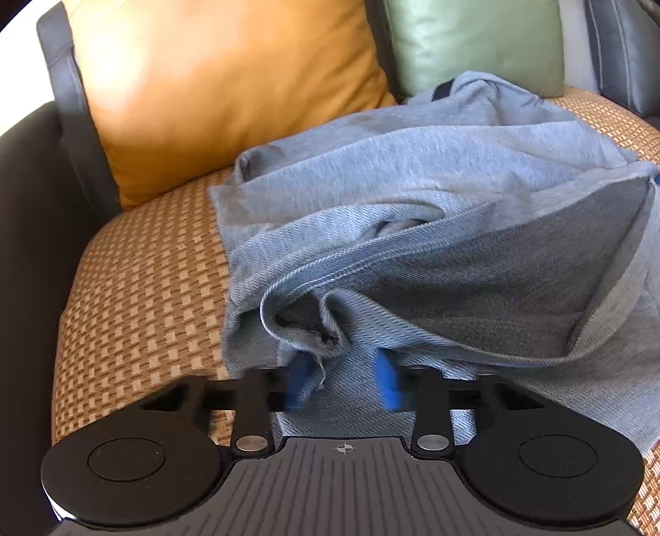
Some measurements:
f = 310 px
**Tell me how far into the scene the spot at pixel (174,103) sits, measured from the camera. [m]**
0.264 m.

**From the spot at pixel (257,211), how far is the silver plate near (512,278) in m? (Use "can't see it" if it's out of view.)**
can't see it

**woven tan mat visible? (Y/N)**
Y.

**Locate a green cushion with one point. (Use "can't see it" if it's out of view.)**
(474,37)

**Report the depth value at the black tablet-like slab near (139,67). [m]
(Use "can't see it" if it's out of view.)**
can't see it

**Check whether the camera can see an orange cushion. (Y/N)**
Y.

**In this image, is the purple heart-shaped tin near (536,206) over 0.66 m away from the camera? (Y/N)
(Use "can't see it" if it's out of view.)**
can't see it

